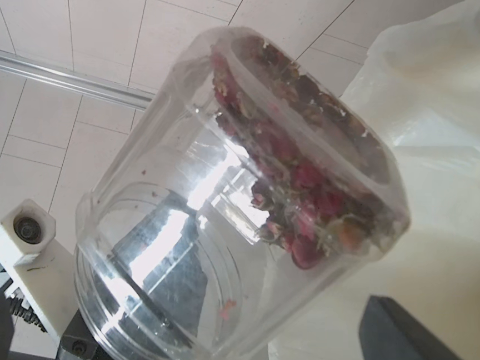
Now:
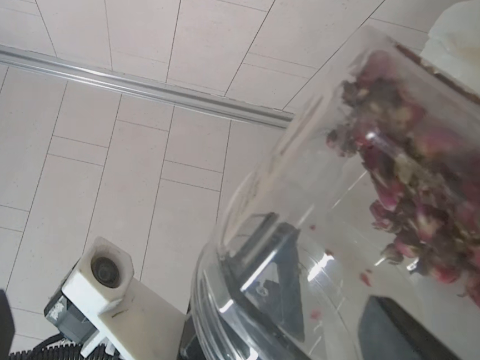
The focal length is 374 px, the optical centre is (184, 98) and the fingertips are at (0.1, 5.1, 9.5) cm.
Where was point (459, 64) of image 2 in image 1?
[392, 81]
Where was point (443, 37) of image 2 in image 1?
[380, 56]
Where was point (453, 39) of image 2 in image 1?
[388, 58]
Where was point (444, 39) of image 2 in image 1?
[381, 57]
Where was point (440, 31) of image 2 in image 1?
[378, 50]
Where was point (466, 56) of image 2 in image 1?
[398, 73]
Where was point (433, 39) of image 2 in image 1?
[371, 56]
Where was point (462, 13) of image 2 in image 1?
[395, 35]
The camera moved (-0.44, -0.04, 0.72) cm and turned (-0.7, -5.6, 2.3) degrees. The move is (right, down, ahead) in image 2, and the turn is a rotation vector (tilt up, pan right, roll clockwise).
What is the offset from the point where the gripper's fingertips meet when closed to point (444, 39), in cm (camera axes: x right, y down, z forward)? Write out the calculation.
In image 1: (381, 57)
Lens distortion: small, but non-square pixels can throw off triangulation
Depth by eye ≈ 19.5 cm
Right of the camera ≈ 13.6 cm
Down from the camera ≈ -2.9 cm
Offset = (right, down, depth) - fingertips = (13.6, -2.9, 19.5) - (0.1, 5.1, 9.5) = (13.5, -8.0, 10.0) cm
Between the fingers? no
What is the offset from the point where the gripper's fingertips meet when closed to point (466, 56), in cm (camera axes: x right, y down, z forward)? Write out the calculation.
In image 1: (398, 73)
Lens distortion: small
Without the rotation = (398, 73) rotated by (0.7, 5.6, -2.3) degrees = (448, 57)
Shift in x = 448 - 466 = -18 px
Pixels from centre = 448 - 184 = 264 px
Depth = (focal length * move right - pixels from centre * move ahead) / shift = (374 * (-0.44) - 264 * 0.72) / (-18) = (-164.56 - 190.08) / (-18) = -354.64 / (-18) = 19.7 cm
Right of the camera ≈ 14.9 cm
Down from the camera ≈ -2.0 cm
Offset = (right, down, depth) - fingertips = (14.9, -2.0, 19.7) - (0.1, 5.1, 9.5) = (14.8, -7.1, 10.2) cm
Between the fingers? no
